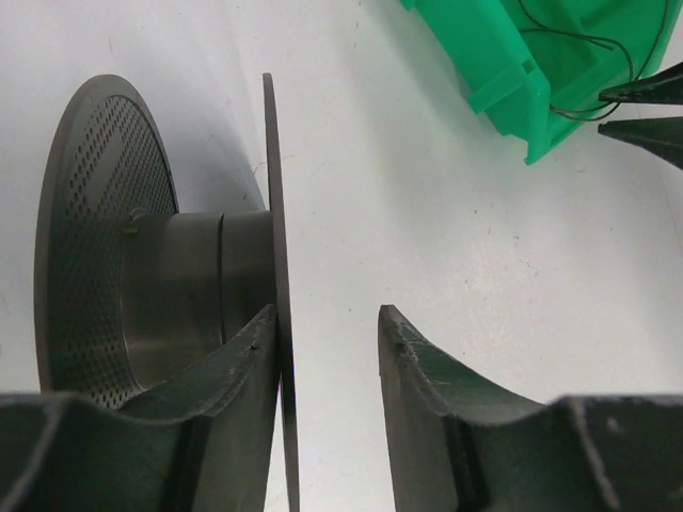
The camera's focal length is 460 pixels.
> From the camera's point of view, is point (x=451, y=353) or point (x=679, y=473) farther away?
Point (x=451, y=353).
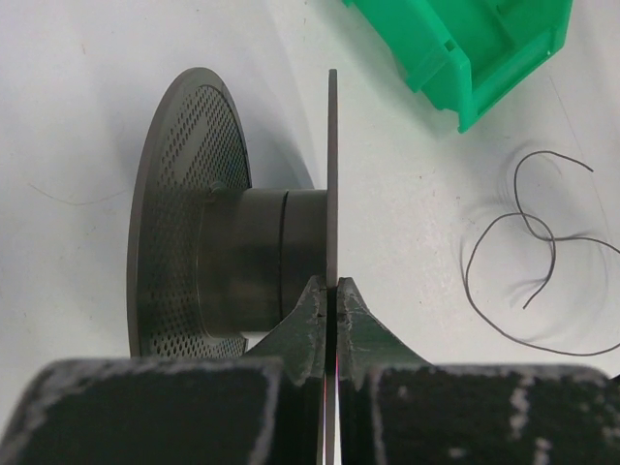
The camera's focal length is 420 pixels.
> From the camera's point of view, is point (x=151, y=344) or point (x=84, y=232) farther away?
Point (x=84, y=232).
